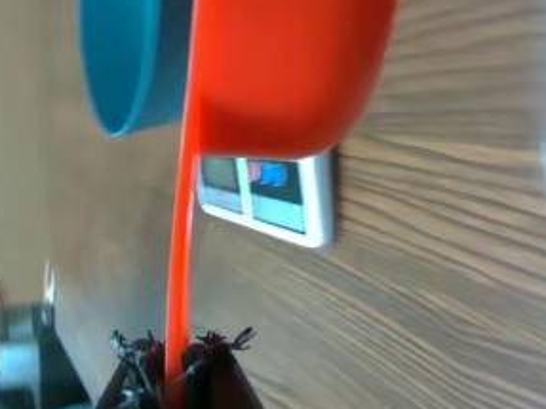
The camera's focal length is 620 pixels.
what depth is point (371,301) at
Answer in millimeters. It's 321 millimeters away.
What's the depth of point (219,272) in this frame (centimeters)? Looks like 48.0 centimeters.
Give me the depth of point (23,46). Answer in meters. Around 1.015 meters.
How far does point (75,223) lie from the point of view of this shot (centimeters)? It's roughly 94.3 centimeters from the lens.
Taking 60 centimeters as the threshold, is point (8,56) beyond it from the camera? Yes
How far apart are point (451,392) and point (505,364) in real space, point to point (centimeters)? Just about 3.4 centimeters.
